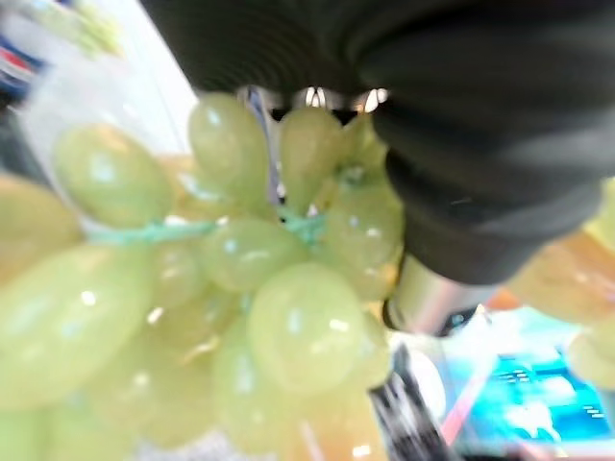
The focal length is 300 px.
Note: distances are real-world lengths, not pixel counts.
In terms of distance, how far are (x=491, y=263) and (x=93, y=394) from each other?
10.1 centimetres

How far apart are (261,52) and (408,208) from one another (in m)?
0.046

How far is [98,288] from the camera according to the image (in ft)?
0.203

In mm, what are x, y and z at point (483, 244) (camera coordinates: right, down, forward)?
(34, -1, 61)

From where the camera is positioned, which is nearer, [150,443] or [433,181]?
[433,181]

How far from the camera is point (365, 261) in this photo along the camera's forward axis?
0.260ft

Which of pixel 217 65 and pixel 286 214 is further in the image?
pixel 286 214

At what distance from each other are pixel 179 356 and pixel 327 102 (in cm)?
8.2

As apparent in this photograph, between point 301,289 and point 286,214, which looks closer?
point 301,289

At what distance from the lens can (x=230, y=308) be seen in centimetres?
8.6

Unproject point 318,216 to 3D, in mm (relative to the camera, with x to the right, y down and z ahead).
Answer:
(1, -9, 84)

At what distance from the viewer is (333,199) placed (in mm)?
85

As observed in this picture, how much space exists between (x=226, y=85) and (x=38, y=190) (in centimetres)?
6.3

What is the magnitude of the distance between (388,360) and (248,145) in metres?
0.073

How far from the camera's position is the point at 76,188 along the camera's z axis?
7.6cm

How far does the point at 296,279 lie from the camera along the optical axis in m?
0.070

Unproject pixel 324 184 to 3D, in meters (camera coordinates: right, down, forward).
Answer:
(0.003, -0.019, 0.091)

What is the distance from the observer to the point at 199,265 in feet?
0.266

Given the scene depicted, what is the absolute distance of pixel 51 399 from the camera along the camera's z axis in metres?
0.069

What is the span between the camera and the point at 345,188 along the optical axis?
83 mm

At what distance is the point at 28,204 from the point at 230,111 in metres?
0.060
